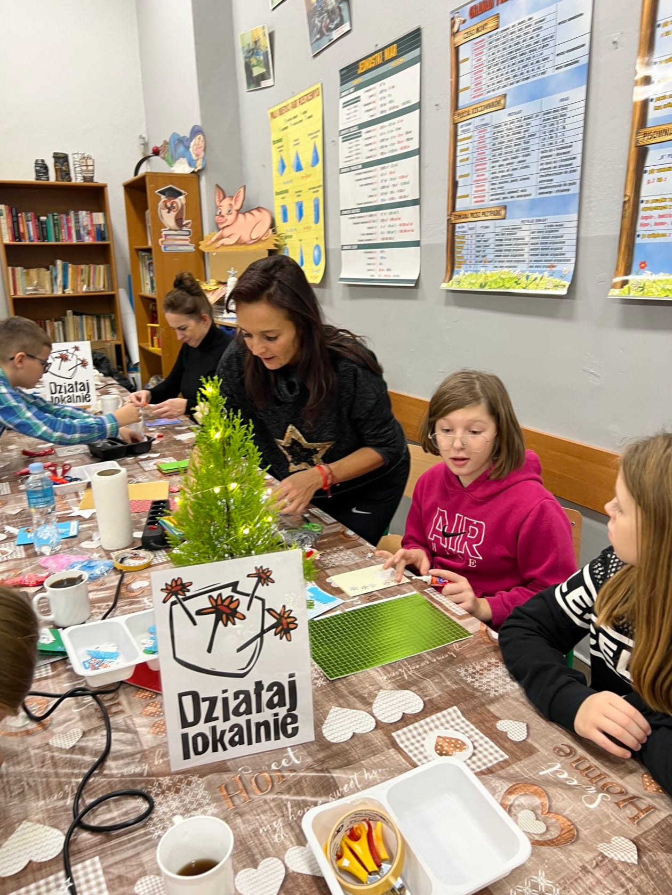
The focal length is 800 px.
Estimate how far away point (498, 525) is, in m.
1.934
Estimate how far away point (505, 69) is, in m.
2.461
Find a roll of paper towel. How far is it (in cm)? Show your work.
Pixel: (112, 507)
Edge pixels: (108, 469), (117, 550)
Apparent span = sqrt((117 - 108)^2 + (550 - 469)^2) = 81 px
Physical span ≈ 19.4 cm
Depth = focal length * physical span / apparent span = 800 * 19.4 / 81 = 191.6 cm
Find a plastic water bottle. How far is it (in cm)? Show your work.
Pixel: (42, 510)
Edge pixels: (36, 463), (48, 555)
Apparent span = sqrt((48 - 36)^2 + (555 - 463)^2) = 93 px
Physical span ≈ 23.8 cm
Depth = focal length * physical span / apparent span = 800 * 23.8 / 93 = 204.7 cm
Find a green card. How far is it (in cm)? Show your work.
Pixel: (379, 634)
Edge pixels: (311, 649), (456, 622)
Apparent span = sqrt((456 - 311)^2 + (649 - 622)^2) = 147 px
Physical span ≈ 28.6 cm
Depth = focal length * physical span / apparent span = 800 * 28.6 / 147 = 155.6 cm
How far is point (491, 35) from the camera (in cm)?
249.3
